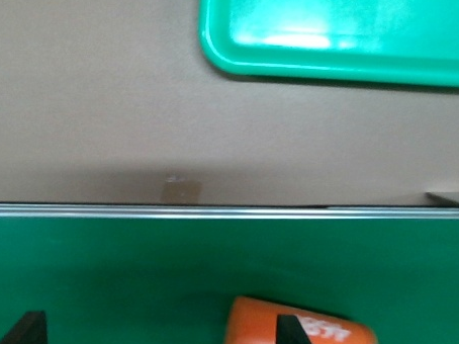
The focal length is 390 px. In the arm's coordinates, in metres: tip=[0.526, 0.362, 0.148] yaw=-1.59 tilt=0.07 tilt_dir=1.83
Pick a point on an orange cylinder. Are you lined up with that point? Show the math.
Orange cylinder: pixel (346, 342)
Where the gripper would land: (181, 259)
Gap right in the image: about 0.097 m
Gap up in the image: about -0.043 m
Image right, in the arm's axes = (cos(yaw), sin(yaw)) = (cos(-1.59), sin(-1.59)) = (-0.019, -1.000)
Image up, in the arm's axes = (-sin(yaw), cos(yaw)) = (1.000, -0.019)
Move = gap right * image right + gap up * image up = 0.097 * (-0.019, -1.000) + (-0.043) * (1.000, -0.019) = (-0.045, -0.096) m
Goal = tip + move = (0.526, 0.362) + (-0.045, -0.096) = (0.481, 0.266) m
Distance to move = sqrt((-0.045)^2 + (-0.096)^2) = 0.106 m
Lined up (within 0.02 m)? 0.106 >= 0.02, so no
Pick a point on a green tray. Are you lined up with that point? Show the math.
Green tray: pixel (411, 10)
Where the gripper would land: (181, 259)
Gap right in the image: about 0.163 m
Gap up in the image: about 0.163 m
Image right, in the arm's axes = (cos(yaw), sin(yaw)) = (cos(-1.59), sin(-1.59)) = (-0.019, -1.000)
Image up, in the arm's axes = (-sin(yaw), cos(yaw)) = (1.000, -0.019)
Move = gap right * image right + gap up * image up = 0.163 * (-0.019, -1.000) + 0.163 * (1.000, -0.019) = (0.160, -0.166) m
Goal = tip + move = (0.526, 0.362) + (0.160, -0.166) = (0.686, 0.196) m
Distance to move = sqrt(0.160^2 + (-0.166)^2) = 0.231 m
Lined up (within 0.02 m)? 0.231 >= 0.02, so no
